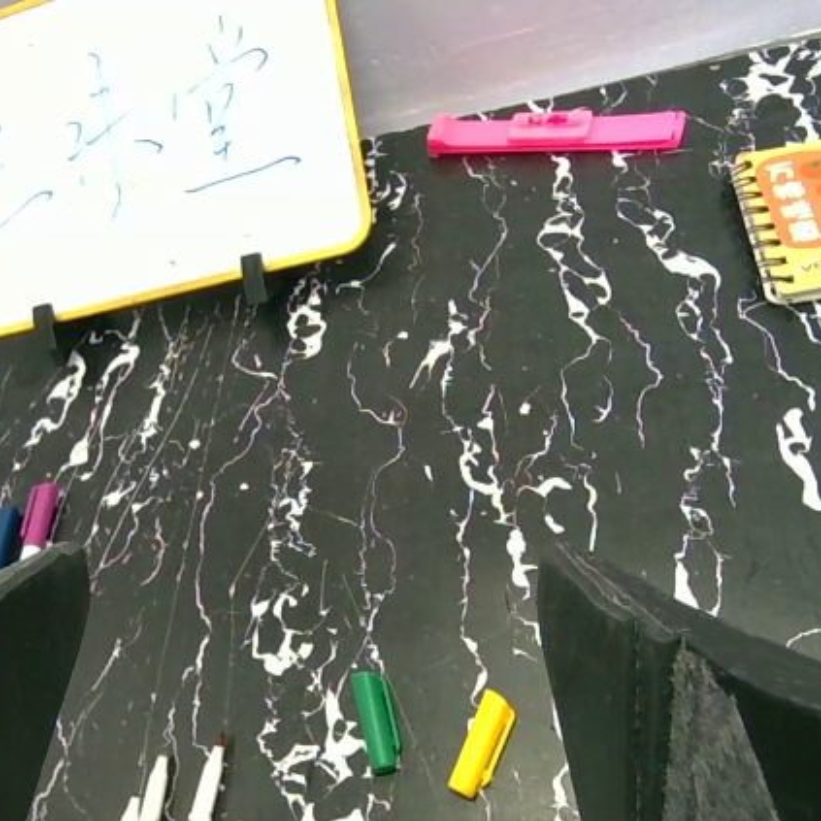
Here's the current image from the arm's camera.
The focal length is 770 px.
<question>Would you say the yellow cap at (495, 717) is to the left of my fingertips? True or false?</question>
<answer>false</answer>
<question>Is the green cap at (375, 699) within reach for the gripper fingertips if they can only go 8 cm in a straight line? True or false?</question>
<answer>false</answer>
<question>In the frame, is the purple cap at (43, 499) left or right of the gripper jaws?</question>
<answer>left</answer>
